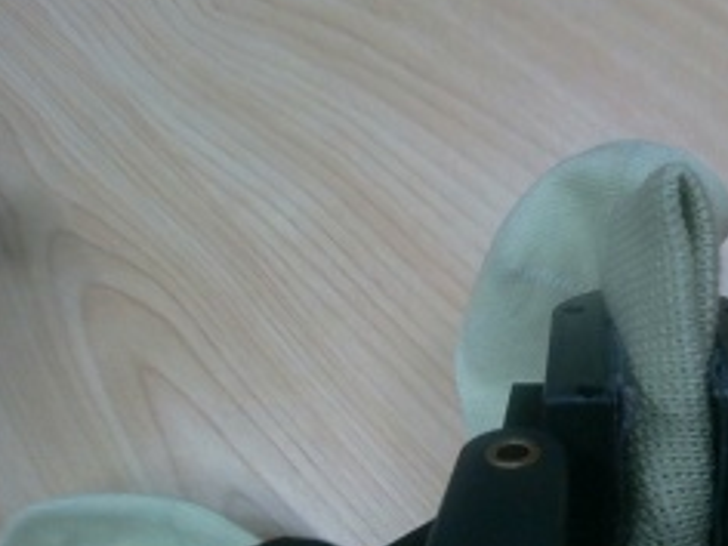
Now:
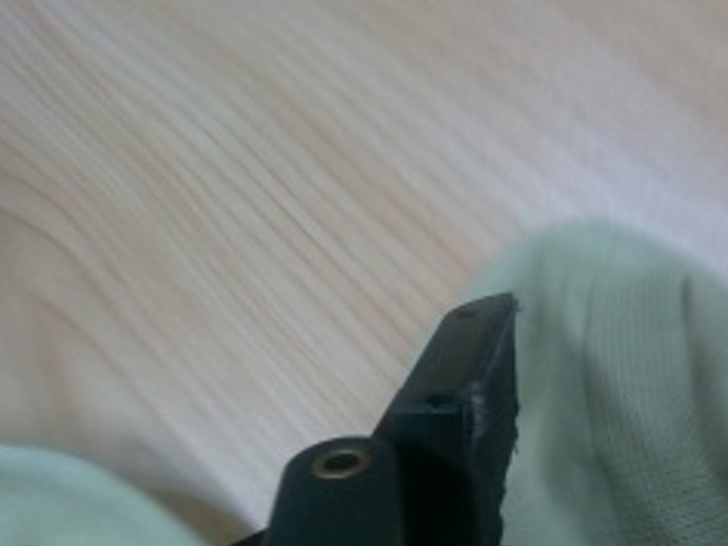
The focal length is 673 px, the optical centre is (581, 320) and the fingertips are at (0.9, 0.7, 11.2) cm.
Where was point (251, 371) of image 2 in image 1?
[334, 429]
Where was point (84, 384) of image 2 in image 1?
[188, 442]
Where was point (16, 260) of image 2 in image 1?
[128, 334]
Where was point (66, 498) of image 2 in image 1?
[185, 540]
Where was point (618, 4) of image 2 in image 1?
[643, 98]
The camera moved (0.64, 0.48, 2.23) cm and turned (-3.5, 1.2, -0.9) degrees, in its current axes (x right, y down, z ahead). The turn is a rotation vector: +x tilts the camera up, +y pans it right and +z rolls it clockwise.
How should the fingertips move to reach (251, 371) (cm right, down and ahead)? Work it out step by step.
In image 1: (334, 429)
Lens distortion: small
Without the rotation = (334, 429) rotated by (3.5, -1.2, 0.9) degrees = (319, 384)
Disparity in x = 319 - 251 = 68 px
Pixels from centre = 319 - 581 = -262 px
Depth = (focal length * move right - pixels from centre * move ahead) / disparity = (673 * 0.64 - (-262) * 2.23) / 68 = (430.72 - (-584.26)) / 68 = 1014.98 / 68 = 14.9 cm
Right of the camera = (x - centre x) * depth / focal length = (251 - 581) * 14.9 / 673 = -7.3 cm
Down from the camera = (y - centre y) * depth / focal length = (371 - 320) * 14.9 / 673 = 1.1 cm
From the fingertips = (right, down, depth) - fingertips = (-7.3, 1.1, 14.9) - (0.9, 0.7, 11.2) = (-8.2, 0.4, 3.7) cm
Between the fingers? no
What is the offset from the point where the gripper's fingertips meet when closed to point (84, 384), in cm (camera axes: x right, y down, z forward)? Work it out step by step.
In image 1: (188, 442)
Lens distortion: small
Without the rotation = (188, 442) rotated by (3.5, -1.2, 0.9) degrees = (171, 395)
Disparity in x = 171 - 84 = 87 px
Pixels from centre = 171 - 581 = -410 px
Depth = (focal length * move right - pixels from centre * move ahead) / disparity = (673 * 0.64 - (-410) * 2.23) / 87 = (430.72 - (-914.3)) / 87 = 1345.02 / 87 = 15.5 cm
Right of the camera = (x - centre x) * depth / focal length = (84 - 581) * 15.5 / 673 = -11.4 cm
Down from the camera = (y - centre y) * depth / focal length = (384 - 320) * 15.5 / 673 = 1.5 cm
From the fingertips = (right, down, depth) - fingertips = (-11.4, 1.5, 15.5) - (0.9, 0.7, 11.2) = (-12.3, 0.8, 4.3) cm
Between the fingers? no
